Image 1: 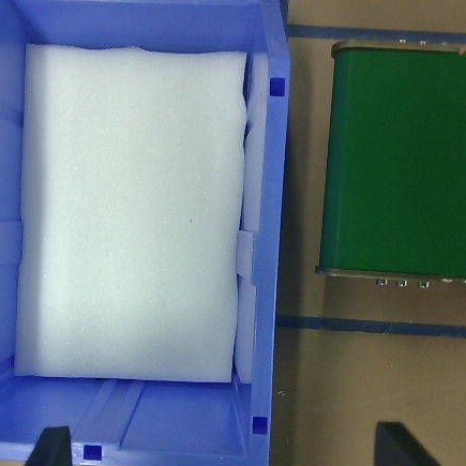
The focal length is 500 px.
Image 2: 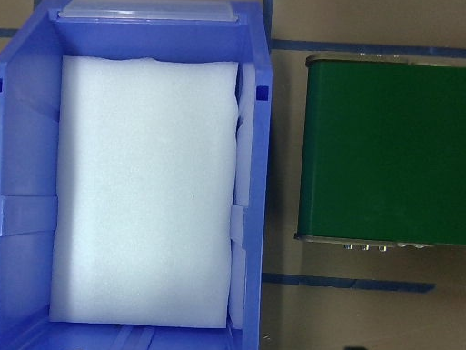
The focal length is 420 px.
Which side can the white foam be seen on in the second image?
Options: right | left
left

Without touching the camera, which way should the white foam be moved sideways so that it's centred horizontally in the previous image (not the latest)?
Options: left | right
right

